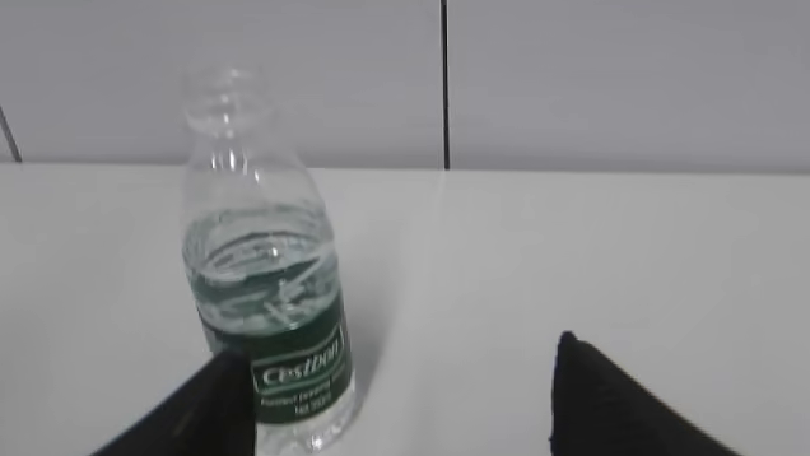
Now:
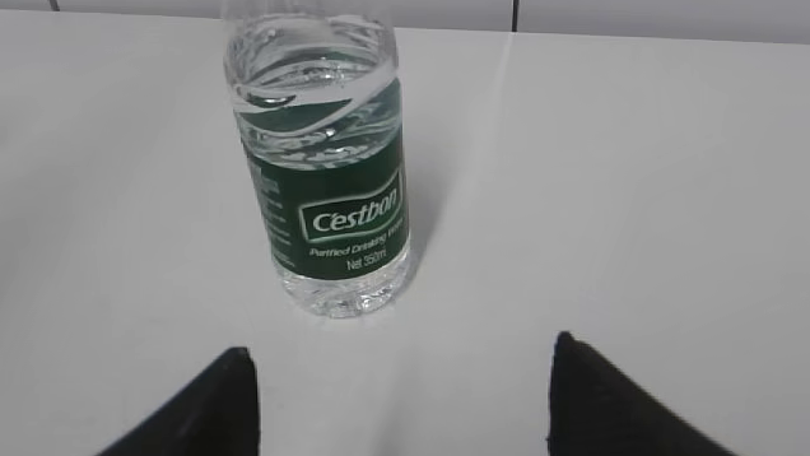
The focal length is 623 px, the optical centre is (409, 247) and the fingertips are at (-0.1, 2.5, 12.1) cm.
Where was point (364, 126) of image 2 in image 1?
[308, 292]
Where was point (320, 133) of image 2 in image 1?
[268, 301]
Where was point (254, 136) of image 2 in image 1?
[209, 309]
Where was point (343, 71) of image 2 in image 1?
[289, 247]
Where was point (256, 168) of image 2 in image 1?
[211, 335]
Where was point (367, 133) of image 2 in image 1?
[311, 297]
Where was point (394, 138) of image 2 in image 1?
[334, 299]
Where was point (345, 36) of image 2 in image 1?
[289, 217]
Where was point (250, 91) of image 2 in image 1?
[205, 273]
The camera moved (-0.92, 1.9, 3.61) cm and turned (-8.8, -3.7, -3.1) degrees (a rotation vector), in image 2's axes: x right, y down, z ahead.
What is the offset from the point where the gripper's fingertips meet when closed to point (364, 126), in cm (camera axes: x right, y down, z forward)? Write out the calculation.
Match in image 1: (308, 292)
Lens distortion: small
Without the rotation = (308, 292) rotated by (8.8, 3.7, 3.1) degrees = (349, 192)
Shift in y = 192 − 126 = 66 px
Pixels from centre = 192 − 247 = -55 px
Depth = (focal length × move down − pixels from centre × move ahead) / shift = (623 × 1.9 − (-55) × 3.61) / 66 = (1183.7 − (-198.55)) / 66 = 1382.25 / 66 = 20.9 cm
Right of the camera = (x − centre x) × depth / focal length = (364 − 409) × 20.9 / 623 = -1.5 cm
Down from the camera = (y − centre y) × depth / focal length = (126 − 247) × 20.9 / 623 = -4.1 cm
Offset = (right, down, depth) − fingertips = (-1.5, -4.1, 20.9) − (-0.1, 2.5, 12.1) = (-1.4, -6.6, 8.8) cm
Is that point where the fingertips would close? no
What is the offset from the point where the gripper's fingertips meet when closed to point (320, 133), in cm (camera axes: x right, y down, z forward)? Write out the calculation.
Match in image 1: (268, 301)
Lens distortion: small
Without the rotation = (268, 301) rotated by (8.8, 3.7, 3.1) degrees = (310, 199)
Shift in y = 199 − 133 = 66 px
Pixels from centre = 199 − 247 = -48 px
Depth = (focal length × move down − pixels from centre × move ahead) / shift = (623 × 1.9 − (-48) × 3.61) / 66 = (1183.7 − (-173.28)) / 66 = 1356.98 / 66 = 20.6 cm
Right of the camera = (x − centre x) × depth / focal length = (320 − 409) × 20.6 / 623 = -2.9 cm
Down from the camera = (y − centre y) × depth / focal length = (133 − 247) × 20.6 / 623 = -3.8 cm
Offset = (right, down, depth) − fingertips = (-2.9, -3.8, 20.6) − (-0.1, 2.5, 12.1) = (-2.8, -6.3, 8.5) cm
Is that point where the fingertips would close? no
